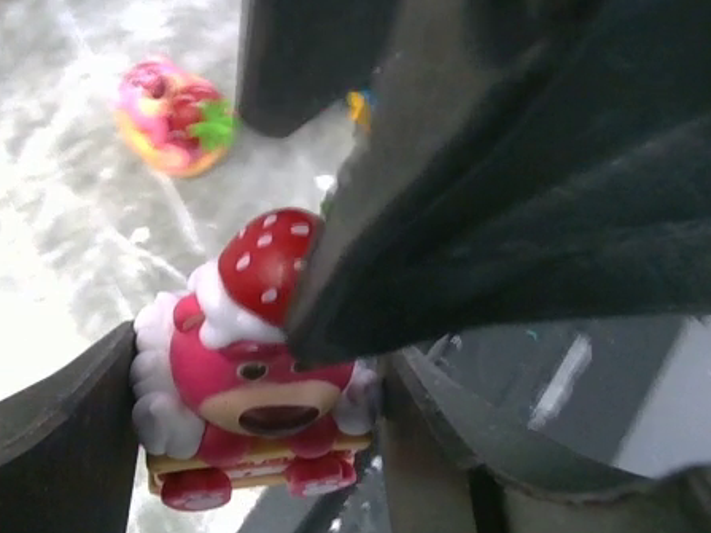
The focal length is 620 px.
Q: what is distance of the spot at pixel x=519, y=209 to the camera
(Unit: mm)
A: 72 mm
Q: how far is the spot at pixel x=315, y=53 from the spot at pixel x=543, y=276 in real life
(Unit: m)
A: 0.05 m
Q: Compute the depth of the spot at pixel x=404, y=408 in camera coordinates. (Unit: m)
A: 0.11 m
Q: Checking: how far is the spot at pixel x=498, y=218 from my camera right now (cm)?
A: 7 cm
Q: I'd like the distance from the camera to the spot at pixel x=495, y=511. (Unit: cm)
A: 7 cm
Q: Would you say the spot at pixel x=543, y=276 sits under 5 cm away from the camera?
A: no
